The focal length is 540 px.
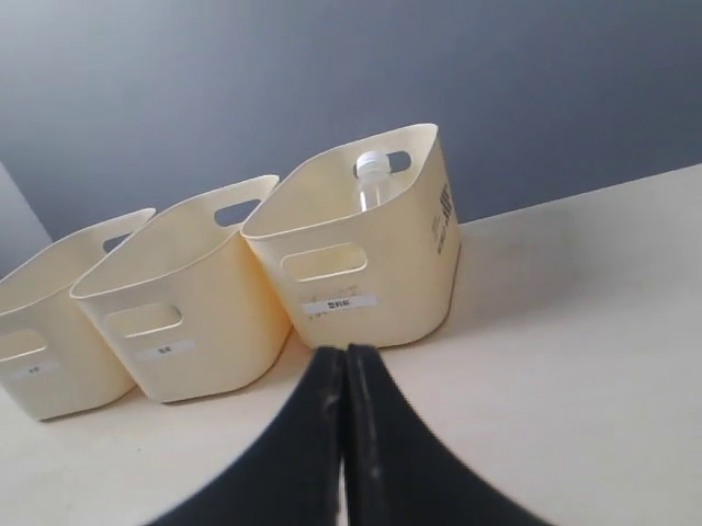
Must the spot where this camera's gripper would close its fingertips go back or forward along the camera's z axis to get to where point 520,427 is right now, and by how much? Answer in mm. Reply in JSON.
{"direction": "forward", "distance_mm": 254}

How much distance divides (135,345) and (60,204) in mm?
808

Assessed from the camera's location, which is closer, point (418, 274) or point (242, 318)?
point (418, 274)

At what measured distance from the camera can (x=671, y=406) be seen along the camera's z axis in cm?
34.6

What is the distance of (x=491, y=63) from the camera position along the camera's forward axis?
0.885 metres

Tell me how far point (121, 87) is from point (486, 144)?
2.222ft

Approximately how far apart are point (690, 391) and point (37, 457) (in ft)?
1.946

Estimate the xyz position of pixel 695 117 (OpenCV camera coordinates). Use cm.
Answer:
(55.0, -19.5, 86.6)

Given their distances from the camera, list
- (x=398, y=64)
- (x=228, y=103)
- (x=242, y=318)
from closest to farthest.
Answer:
1. (x=242, y=318)
2. (x=398, y=64)
3. (x=228, y=103)

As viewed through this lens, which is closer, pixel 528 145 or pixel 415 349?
pixel 415 349

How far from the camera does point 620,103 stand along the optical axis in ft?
2.881

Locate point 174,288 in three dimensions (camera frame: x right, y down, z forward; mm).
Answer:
(-153, 43, 475)

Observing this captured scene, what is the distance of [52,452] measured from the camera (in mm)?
562

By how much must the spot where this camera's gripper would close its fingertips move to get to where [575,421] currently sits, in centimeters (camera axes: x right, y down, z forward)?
(15.1, 8.9, 24.2)

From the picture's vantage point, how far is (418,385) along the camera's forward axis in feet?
1.474

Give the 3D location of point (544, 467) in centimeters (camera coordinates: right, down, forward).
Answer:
(12.1, 14.2, 34.0)

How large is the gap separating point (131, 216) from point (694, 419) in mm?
688

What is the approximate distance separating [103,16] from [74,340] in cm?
64.4

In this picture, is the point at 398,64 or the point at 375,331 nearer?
the point at 375,331

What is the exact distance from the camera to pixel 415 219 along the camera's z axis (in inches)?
18.17

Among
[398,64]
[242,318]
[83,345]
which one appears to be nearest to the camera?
[242,318]

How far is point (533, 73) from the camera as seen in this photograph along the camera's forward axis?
88.2cm

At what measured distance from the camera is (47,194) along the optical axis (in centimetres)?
117.7

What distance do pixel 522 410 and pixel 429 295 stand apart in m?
0.136

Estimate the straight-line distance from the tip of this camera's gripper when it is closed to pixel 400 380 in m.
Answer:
0.357

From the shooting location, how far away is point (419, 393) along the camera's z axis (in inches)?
17.29

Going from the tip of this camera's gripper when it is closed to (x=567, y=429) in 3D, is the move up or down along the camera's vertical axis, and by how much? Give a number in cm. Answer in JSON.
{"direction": "down", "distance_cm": 9.3}
